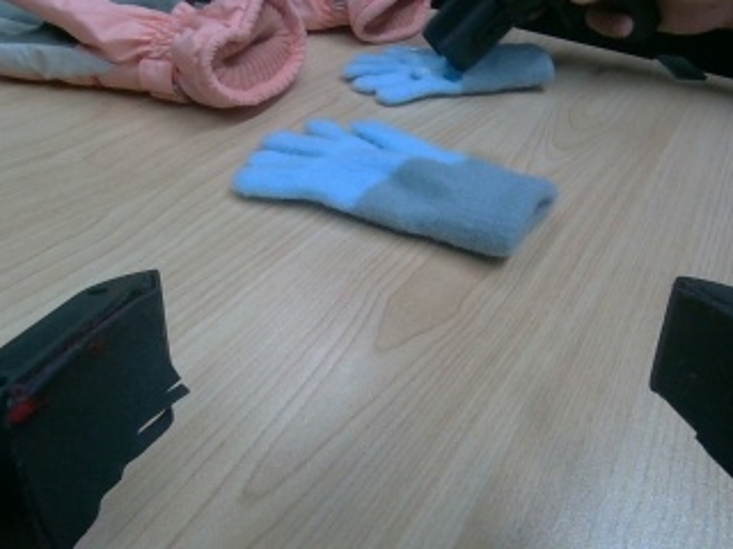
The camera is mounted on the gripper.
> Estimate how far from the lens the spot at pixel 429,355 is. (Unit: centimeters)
15.9 cm, roughly.
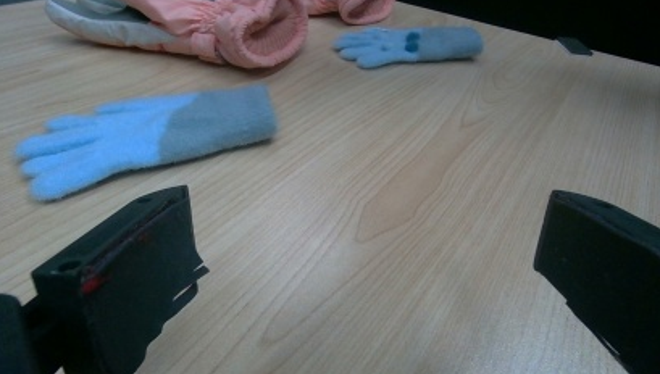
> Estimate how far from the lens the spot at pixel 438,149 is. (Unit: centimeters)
21.6 cm, roughly.
